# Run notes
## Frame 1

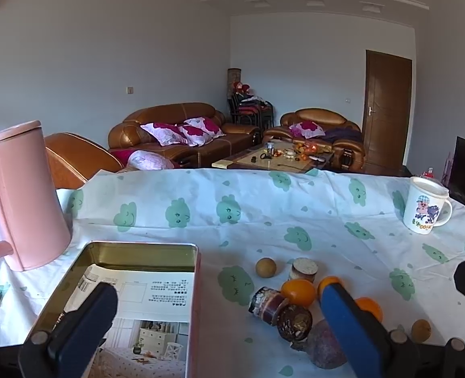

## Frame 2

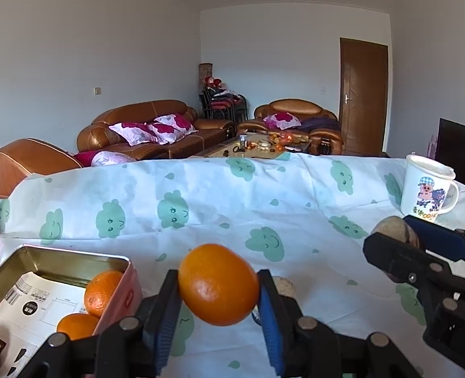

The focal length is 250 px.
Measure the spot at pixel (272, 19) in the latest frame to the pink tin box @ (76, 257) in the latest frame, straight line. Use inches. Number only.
191
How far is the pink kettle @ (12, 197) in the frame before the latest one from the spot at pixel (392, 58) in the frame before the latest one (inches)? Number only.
196
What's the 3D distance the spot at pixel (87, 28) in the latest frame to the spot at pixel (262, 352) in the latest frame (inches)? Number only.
128
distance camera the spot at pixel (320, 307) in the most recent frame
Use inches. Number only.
8
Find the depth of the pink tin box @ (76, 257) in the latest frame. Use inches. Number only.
7
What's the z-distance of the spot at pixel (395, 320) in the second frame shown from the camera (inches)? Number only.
6
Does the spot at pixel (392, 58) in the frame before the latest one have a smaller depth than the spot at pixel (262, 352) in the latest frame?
No.
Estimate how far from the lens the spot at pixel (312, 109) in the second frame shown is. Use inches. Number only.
147
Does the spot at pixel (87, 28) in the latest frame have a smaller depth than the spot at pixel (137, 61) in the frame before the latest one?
Yes.
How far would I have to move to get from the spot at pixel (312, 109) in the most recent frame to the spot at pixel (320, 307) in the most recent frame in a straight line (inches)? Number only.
157
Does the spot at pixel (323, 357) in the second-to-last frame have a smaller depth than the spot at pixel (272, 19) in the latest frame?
Yes.
